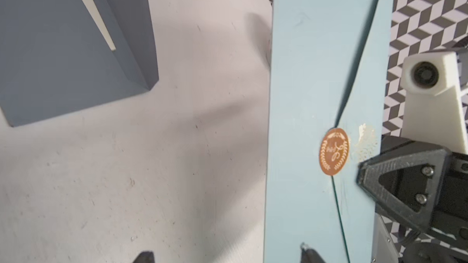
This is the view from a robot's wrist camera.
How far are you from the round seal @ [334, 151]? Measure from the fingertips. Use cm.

Roughly 11.2 centimeters.

